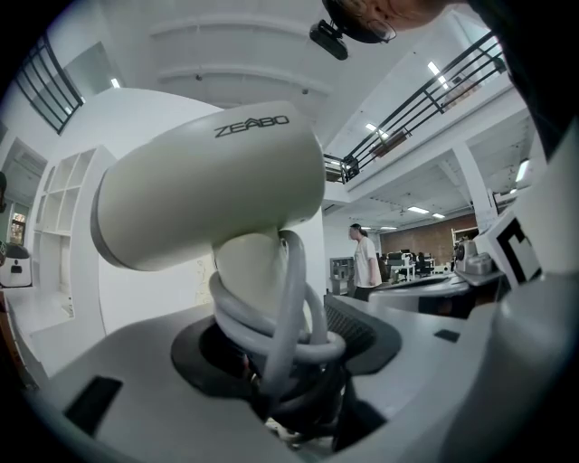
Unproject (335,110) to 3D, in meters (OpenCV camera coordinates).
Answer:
(1.306, -3.360, 2.979)

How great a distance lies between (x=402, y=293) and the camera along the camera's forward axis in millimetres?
101

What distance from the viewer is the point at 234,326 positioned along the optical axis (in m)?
0.062

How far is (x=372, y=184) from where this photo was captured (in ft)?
8.157

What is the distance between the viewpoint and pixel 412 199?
3.189 metres

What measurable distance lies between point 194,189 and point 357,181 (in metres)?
3.380

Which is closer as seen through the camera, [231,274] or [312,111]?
[231,274]

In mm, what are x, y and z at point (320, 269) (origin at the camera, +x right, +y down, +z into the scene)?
(225, 272, 921)

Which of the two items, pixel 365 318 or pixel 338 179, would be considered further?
pixel 338 179

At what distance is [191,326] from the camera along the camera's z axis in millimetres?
55

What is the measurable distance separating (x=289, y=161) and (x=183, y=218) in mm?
66

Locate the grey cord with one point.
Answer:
[288, 311]

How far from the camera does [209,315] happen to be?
0.070 m

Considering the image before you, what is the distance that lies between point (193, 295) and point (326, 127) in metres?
4.950

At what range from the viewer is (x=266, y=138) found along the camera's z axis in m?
0.065

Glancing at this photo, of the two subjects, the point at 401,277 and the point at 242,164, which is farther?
the point at 401,277

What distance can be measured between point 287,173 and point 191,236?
0.068m

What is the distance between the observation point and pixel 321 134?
12.299ft
